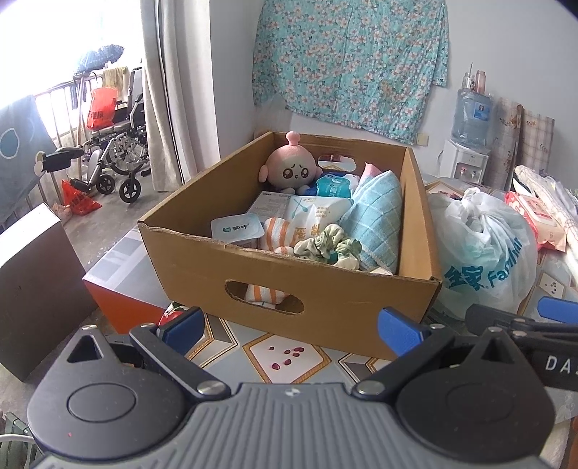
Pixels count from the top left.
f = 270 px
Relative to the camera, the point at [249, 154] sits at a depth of 0.45 m.
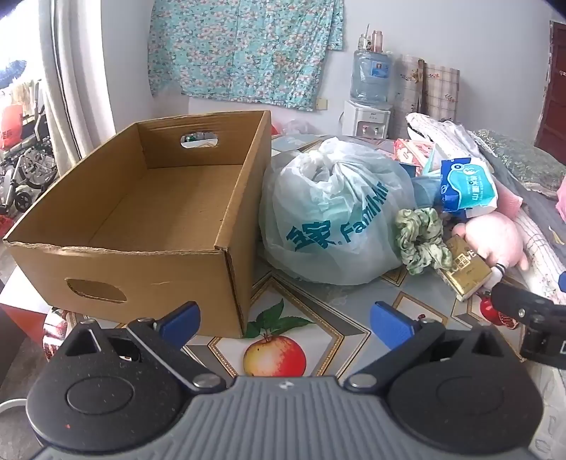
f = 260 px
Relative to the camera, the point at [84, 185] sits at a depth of 0.33 m.
